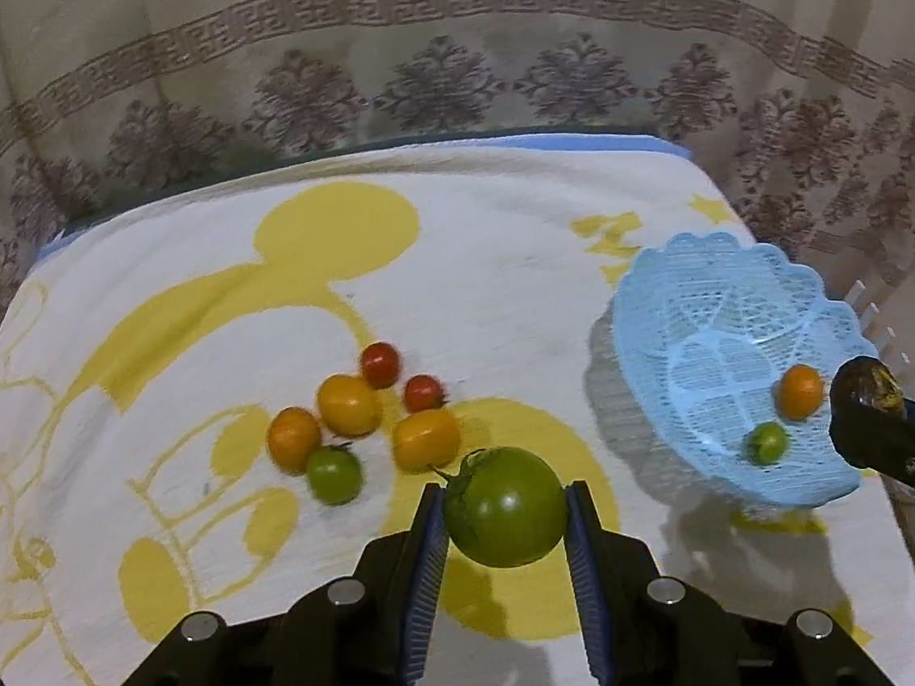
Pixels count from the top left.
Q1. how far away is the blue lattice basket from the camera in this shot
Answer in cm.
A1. ~36.3 cm.

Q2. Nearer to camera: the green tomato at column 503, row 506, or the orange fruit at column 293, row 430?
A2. The green tomato.

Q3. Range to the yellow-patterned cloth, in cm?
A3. ~26.2 cm.

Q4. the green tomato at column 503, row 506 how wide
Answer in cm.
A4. ~2.9 cm.

